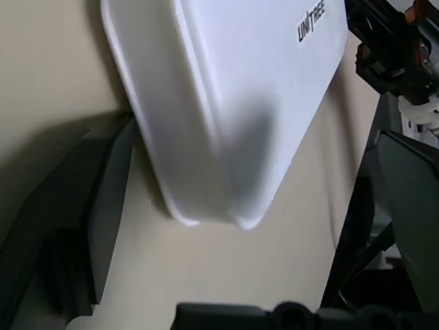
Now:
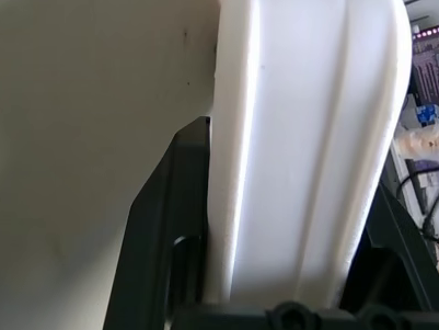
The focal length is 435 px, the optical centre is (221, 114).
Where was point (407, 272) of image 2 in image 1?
on the gripper
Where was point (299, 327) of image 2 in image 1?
on the gripper
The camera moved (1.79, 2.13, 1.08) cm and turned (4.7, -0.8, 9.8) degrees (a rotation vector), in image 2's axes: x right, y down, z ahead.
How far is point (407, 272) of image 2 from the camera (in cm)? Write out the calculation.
In image 1: it moves with the camera, so can't triangulate
Depth by eye ≈ 7.8 cm
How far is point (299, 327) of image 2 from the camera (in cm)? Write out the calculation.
In image 1: it moves with the camera, so can't triangulate
Depth by eye ≈ 6.2 cm
